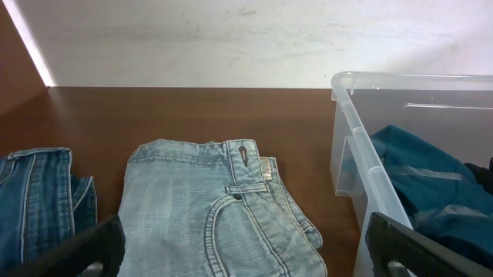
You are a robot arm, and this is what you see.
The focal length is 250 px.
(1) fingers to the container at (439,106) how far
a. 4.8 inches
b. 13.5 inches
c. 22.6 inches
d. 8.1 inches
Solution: b
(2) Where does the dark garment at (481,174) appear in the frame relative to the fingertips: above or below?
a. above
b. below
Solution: a
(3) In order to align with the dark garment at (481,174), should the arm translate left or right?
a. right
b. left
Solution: a
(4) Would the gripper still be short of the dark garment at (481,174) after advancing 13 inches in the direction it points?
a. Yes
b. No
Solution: b
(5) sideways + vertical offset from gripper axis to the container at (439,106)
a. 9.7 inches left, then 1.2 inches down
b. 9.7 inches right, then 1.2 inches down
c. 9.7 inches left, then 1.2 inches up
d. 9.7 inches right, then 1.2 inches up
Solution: b
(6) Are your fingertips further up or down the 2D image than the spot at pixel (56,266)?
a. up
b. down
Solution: a
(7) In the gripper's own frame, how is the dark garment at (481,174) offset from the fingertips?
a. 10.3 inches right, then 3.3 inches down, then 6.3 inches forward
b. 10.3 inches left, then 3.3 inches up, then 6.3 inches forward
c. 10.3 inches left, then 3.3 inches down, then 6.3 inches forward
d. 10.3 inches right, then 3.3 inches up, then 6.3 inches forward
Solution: a
